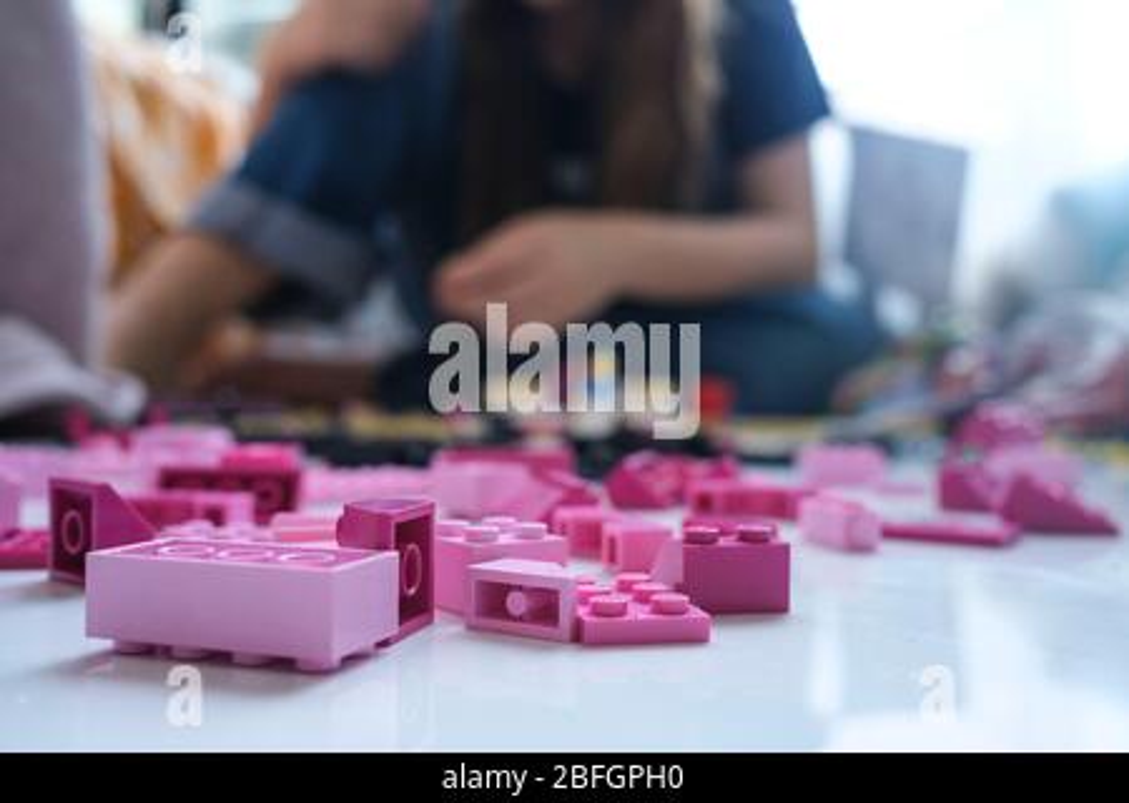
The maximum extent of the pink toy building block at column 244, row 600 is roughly 1.4 inches.
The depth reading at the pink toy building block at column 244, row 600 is 7.8 inches.
